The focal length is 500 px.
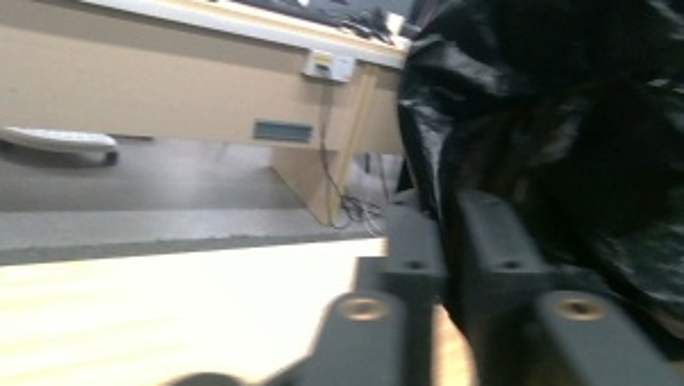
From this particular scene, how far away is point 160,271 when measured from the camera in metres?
0.512

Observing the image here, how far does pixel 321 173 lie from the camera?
1987 millimetres

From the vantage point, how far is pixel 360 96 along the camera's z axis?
1813 millimetres

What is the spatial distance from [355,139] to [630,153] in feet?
5.844

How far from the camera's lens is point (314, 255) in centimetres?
61.6

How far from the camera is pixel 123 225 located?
1.657 metres

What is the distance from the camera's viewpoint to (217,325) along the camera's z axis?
1.511 feet

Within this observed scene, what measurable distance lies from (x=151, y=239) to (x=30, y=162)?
61.7 centimetres

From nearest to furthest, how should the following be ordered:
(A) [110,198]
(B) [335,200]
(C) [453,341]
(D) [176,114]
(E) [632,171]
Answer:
(E) [632,171], (C) [453,341], (D) [176,114], (A) [110,198], (B) [335,200]

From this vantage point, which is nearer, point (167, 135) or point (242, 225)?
point (167, 135)

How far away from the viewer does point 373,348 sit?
0.062m

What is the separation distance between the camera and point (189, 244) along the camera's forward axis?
5.410ft

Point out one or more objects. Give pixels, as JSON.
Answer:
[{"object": "bag", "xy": [680, 160]}]

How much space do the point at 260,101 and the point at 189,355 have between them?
1311 mm

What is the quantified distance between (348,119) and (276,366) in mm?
1476

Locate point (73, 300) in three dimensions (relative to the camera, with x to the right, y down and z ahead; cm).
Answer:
(-23.0, 9.4, 44.7)

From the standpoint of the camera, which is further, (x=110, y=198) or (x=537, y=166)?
(x=110, y=198)

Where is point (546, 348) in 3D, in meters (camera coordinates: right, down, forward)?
(0.028, 0.021, 0.064)
